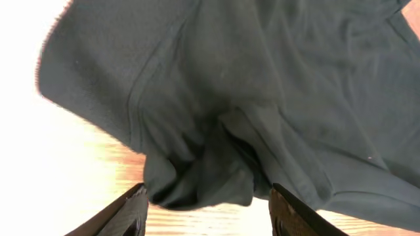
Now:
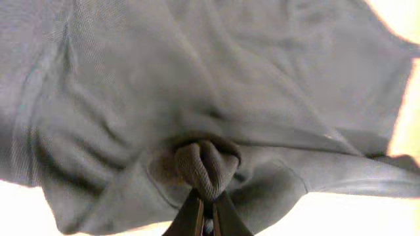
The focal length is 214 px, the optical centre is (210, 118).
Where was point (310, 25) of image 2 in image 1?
[360, 52]
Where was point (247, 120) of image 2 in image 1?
[298, 129]
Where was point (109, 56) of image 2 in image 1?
[202, 54]
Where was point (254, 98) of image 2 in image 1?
[307, 109]
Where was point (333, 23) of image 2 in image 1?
[380, 52]
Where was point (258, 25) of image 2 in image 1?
[317, 46]
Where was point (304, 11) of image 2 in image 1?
[356, 39]
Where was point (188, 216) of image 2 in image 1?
on the gripper
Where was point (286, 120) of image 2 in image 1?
[332, 136]
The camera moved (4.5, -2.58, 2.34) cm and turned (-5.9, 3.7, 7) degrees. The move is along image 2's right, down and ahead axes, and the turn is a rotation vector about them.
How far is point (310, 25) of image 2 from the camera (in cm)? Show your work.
Match in image 1: (360, 52)
Lens distortion: small
With the camera's turn undone = (360, 52) rotated by (5.9, -3.7, -7) degrees = (336, 13)
Disparity in x = 336 − 310 = 26 px
Pixels from centre = 336 − 210 = 126 px
Depth = (focal length × move right − pixels from centre × move ahead) / disparity = (214 × 4.5 − 126 × 2.34) / 26 = (963 − 294.84) / 26 = 668.16 / 26 = 25.7 cm
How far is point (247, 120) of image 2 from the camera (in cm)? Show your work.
Match in image 1: (298, 129)
Lens distortion: small
With the camera's turn undone = (298, 129) rotated by (5.9, -3.7, -7) degrees = (282, 97)
Disparity in x = 282 − 247 = 35 px
Pixels from centre = 282 − 210 = 72 px
Depth = (focal length × move right − pixels from centre × move ahead) / disparity = (214 × 4.5 − 72 × 2.34) / 35 = (963 − 168.48) / 35 = 794.52 / 35 = 22.7 cm
